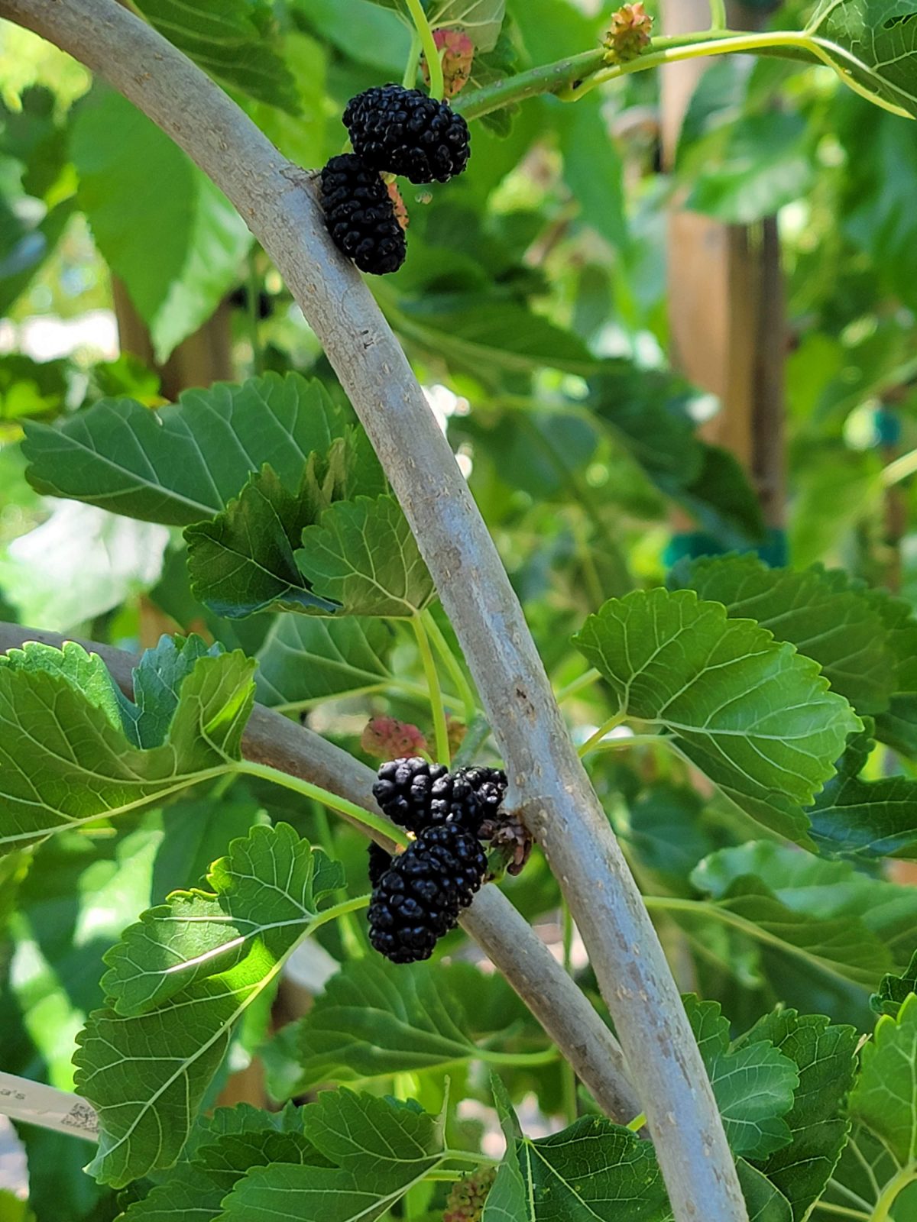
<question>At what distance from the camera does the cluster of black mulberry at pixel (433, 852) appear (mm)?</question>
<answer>About 283 mm.</answer>
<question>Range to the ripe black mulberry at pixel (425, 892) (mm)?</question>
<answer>About 280 mm.</answer>
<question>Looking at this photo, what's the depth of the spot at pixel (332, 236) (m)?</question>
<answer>About 0.302 m.</answer>
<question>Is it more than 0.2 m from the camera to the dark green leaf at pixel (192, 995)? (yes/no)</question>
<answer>Yes.</answer>
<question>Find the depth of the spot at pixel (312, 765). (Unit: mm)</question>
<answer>About 332 mm.</answer>
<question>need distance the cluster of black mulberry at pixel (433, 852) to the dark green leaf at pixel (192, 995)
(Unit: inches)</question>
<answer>About 2.0 in.</answer>
